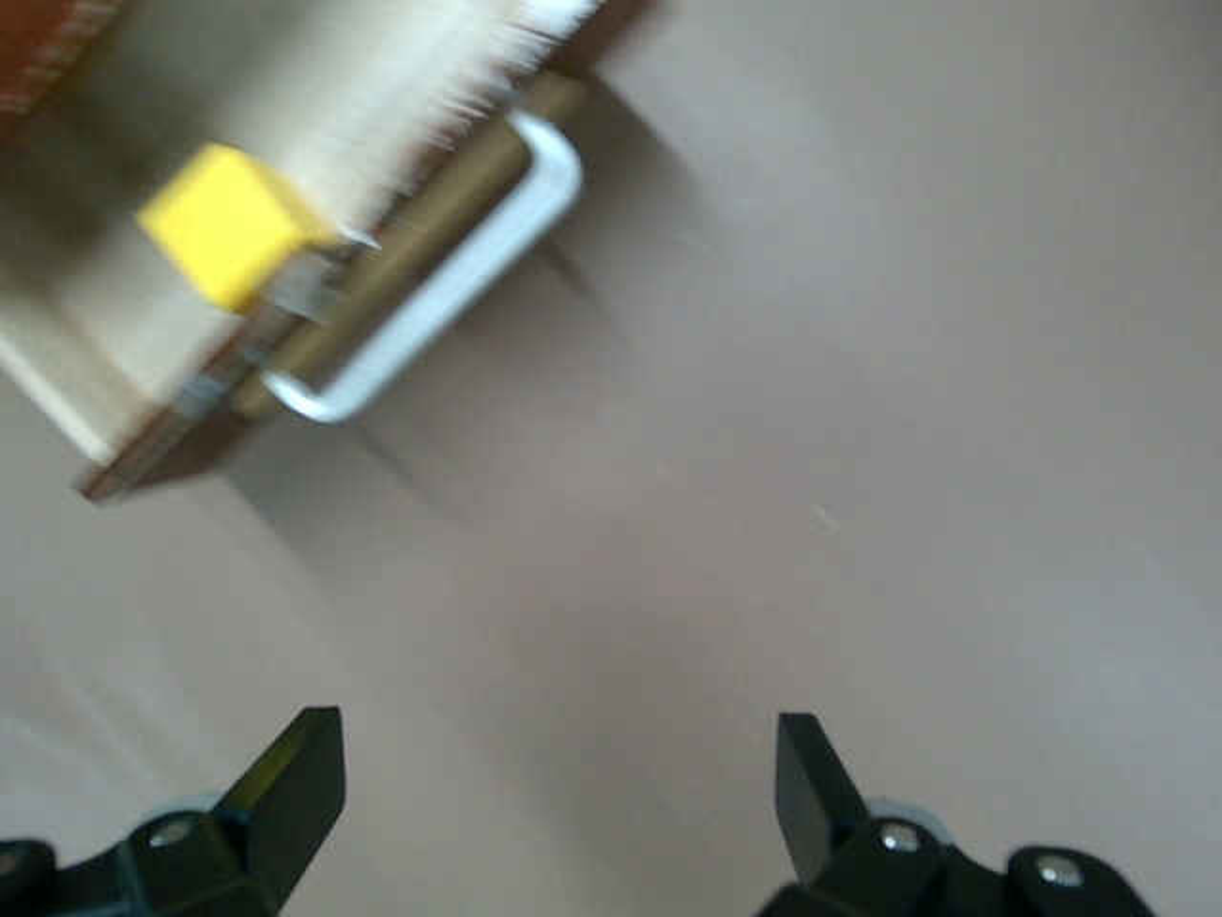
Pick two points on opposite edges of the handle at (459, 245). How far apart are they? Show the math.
True size ~ 16.9 cm
Edge pixels: (302, 413), (562, 136)
Size in the image = sqrt((562 - 302)**2 + (413 - 136)**2) = 380 px
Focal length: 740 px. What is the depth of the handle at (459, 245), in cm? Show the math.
Depth = focal length * true size / size in the image = 740 * 16.9 / 380 = 32.9 cm
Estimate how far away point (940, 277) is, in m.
0.43
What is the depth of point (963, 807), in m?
0.46
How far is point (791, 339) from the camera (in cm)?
44.3
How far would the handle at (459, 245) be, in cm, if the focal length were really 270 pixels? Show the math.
Depth = focal length * true size / size in the image = 270 * 16.9 / 380 = 12.0 cm
